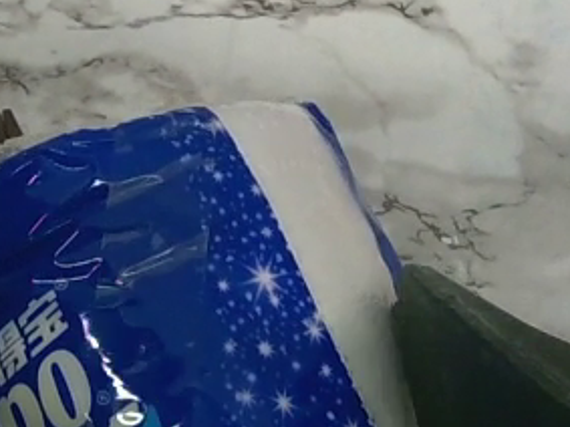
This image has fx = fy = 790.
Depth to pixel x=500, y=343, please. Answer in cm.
approximately 10.5 centimeters
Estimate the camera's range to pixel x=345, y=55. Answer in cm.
approximately 26.3 centimeters
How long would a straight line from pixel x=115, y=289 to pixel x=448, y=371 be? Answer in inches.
approximately 2.0 inches
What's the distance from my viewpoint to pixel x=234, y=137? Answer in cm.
approximately 13.4 centimeters
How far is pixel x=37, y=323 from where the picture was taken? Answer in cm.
approximately 11.8 centimeters
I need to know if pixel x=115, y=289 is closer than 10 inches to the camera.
yes
